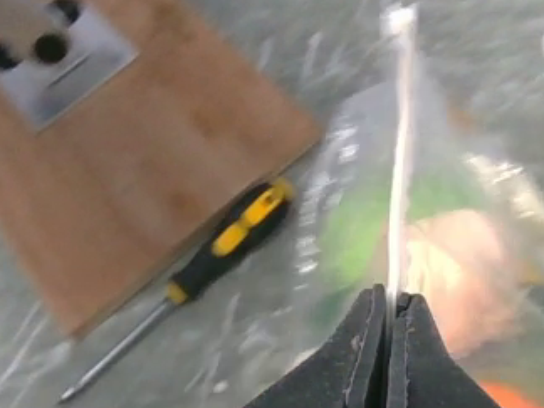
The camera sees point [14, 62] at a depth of 0.615 m.
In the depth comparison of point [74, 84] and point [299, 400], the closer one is point [299, 400].
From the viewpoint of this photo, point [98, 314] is 0.516 m away.
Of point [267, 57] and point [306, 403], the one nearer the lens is point [306, 403].
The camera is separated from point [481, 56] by 0.526 m.
